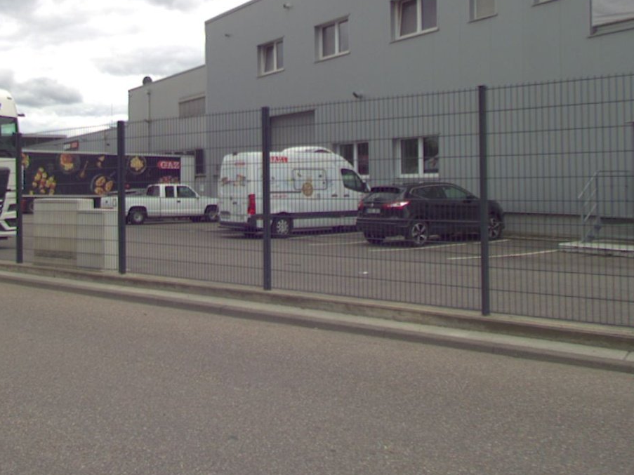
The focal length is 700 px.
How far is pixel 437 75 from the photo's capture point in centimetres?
2270

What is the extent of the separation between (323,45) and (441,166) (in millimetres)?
7985

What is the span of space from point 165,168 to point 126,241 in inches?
1521

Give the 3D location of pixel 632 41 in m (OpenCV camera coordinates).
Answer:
(7.39, -4.58, 17.81)

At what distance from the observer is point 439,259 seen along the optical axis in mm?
14968

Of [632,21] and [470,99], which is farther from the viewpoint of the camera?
[470,99]

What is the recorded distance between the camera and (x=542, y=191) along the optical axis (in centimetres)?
1996

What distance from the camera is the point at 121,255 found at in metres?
9.41

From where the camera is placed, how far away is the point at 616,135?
18378 millimetres

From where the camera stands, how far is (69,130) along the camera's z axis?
9908 millimetres

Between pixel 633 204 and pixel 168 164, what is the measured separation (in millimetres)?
34138

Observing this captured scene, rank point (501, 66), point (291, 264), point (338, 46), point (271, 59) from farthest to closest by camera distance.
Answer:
point (271, 59)
point (338, 46)
point (501, 66)
point (291, 264)

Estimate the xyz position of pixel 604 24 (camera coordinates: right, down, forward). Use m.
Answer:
(6.97, -5.15, 18.31)

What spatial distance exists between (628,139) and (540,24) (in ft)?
12.7

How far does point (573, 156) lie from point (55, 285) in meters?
14.2

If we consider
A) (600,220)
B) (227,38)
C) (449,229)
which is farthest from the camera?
(227,38)

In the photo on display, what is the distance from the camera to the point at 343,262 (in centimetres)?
1369

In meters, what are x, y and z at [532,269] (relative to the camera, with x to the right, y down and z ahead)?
(3.60, 0.50, 12.87)

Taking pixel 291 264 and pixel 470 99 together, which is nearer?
pixel 291 264

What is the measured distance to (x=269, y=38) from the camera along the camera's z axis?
29751 millimetres

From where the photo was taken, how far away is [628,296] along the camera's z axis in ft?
29.9

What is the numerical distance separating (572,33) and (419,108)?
5.47 meters

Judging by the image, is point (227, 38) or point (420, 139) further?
point (227, 38)
